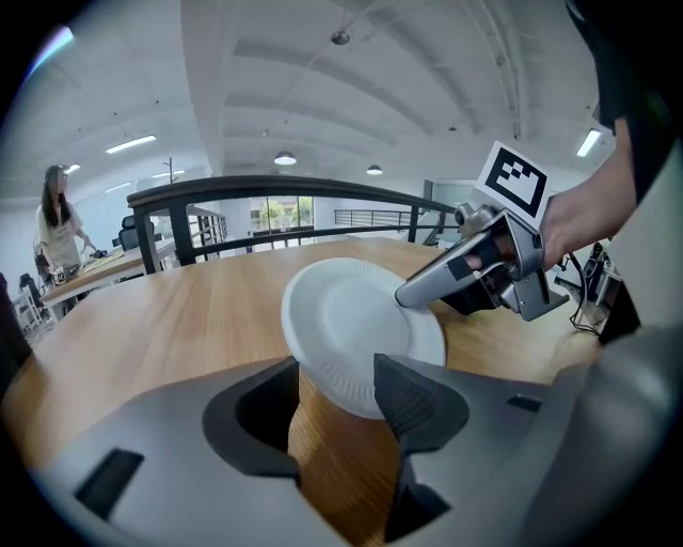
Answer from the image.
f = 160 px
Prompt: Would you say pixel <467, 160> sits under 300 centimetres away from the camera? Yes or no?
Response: No

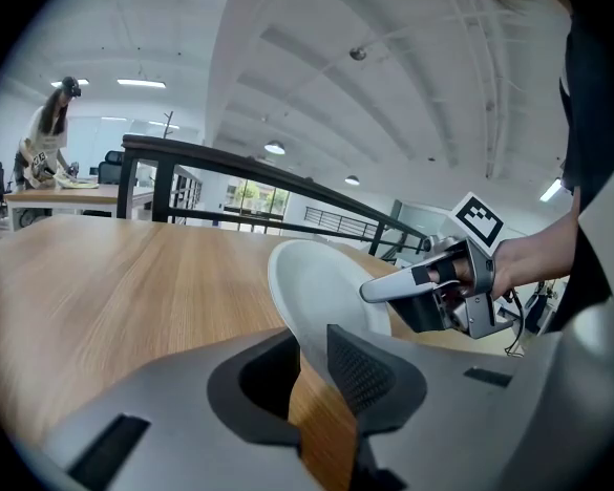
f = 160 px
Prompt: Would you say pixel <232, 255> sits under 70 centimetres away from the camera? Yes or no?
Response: Yes

